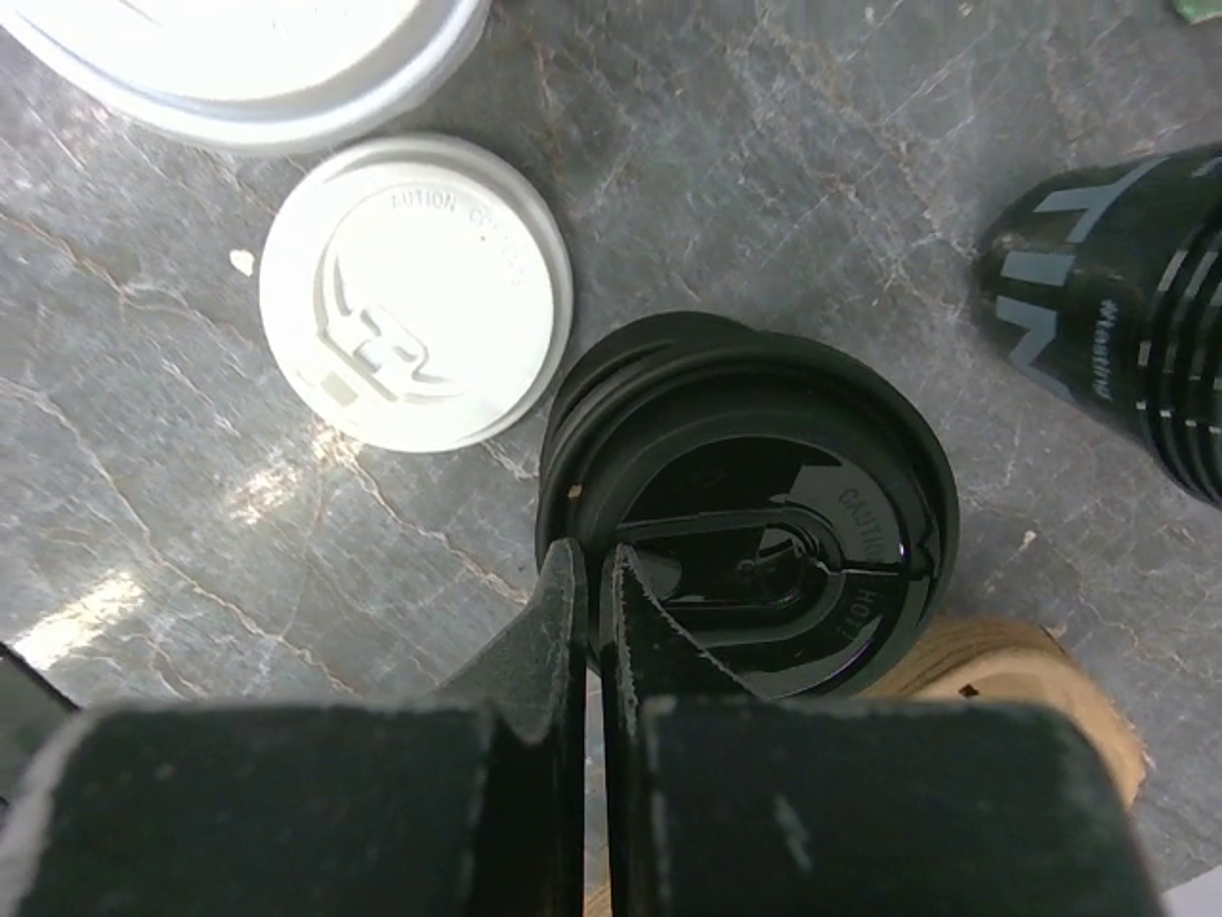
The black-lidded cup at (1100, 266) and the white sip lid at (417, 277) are 17.2 cm apart.
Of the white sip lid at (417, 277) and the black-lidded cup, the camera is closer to the black-lidded cup.
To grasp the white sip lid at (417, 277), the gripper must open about 8.5 cm.
